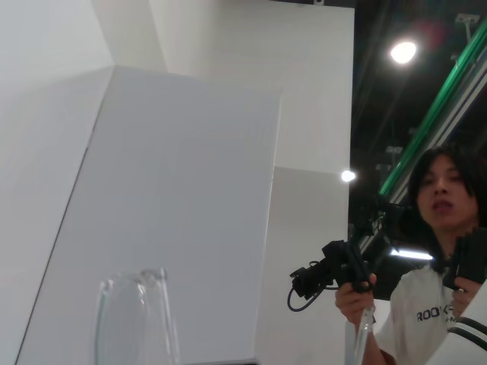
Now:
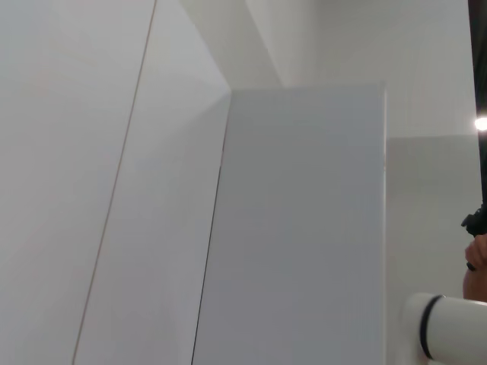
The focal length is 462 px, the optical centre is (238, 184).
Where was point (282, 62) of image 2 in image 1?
[175, 67]
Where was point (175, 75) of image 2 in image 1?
[46, 16]
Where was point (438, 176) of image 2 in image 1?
[307, 213]
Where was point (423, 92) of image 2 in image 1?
[303, 131]
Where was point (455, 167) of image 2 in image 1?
[323, 206]
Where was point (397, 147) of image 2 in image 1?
[273, 179]
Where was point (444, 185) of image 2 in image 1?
[311, 222]
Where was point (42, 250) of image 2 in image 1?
out of view
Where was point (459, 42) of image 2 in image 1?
[340, 92]
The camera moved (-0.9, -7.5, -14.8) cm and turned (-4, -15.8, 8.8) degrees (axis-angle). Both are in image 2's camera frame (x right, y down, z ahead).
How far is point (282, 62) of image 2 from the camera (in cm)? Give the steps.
Match in image 1: (175, 67)
Lens distortion: small
Without the rotation = (175, 67) rotated by (4, 15.8, -8.8) degrees = (283, 34)
Shift in y = 34 - 62 = -28 px
Pixels from centre = 34 - 184 = -150 px
Depth = (focal length * move down - pixels from centre * move ahead) / shift = (462 * (-7.5) - (-150) * (-14.8)) / (-28) = (-3465 - 2220) / (-28) = -5685 / (-28) = 203.0 cm
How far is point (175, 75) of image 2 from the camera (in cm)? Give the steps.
Match in image 1: (46, 16)
Lens distortion: small
Without the rotation = (46, 16) rotated by (4, 15.8, -8.8) degrees = (156, 14)
Shift in y = 14 - 75 = -61 px
Pixels from centre = 14 - 184 = -170 px
Depth = (focal length * move down - pixels from centre * move ahead) / shift = (462 * (-7.5) - (-170) * (-14.8)) / (-61) = (-3465 - 2516) / (-61) = -5981 / (-61) = 98.0 cm
